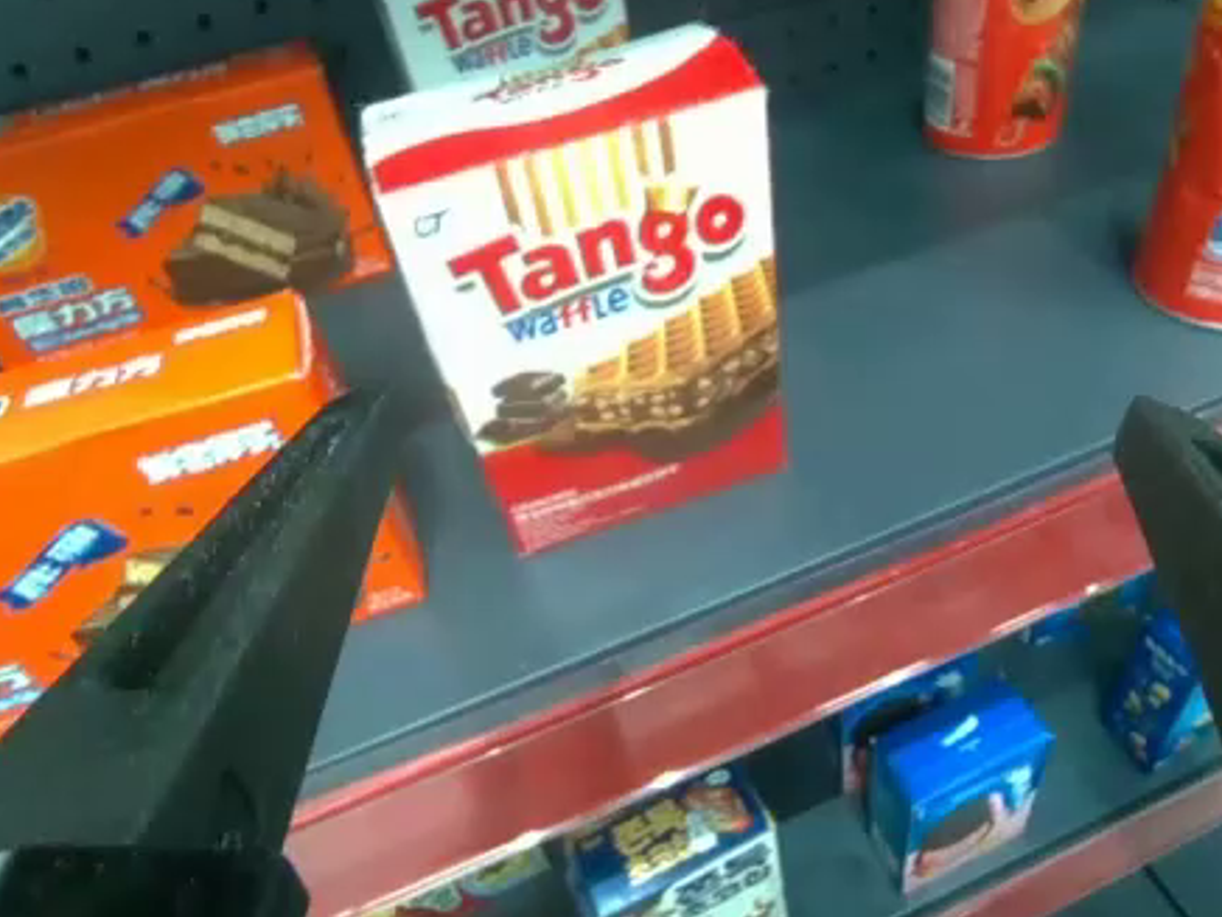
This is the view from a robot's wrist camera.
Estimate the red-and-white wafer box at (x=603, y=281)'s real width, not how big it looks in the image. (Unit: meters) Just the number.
0.099
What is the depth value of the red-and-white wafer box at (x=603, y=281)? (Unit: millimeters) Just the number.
246
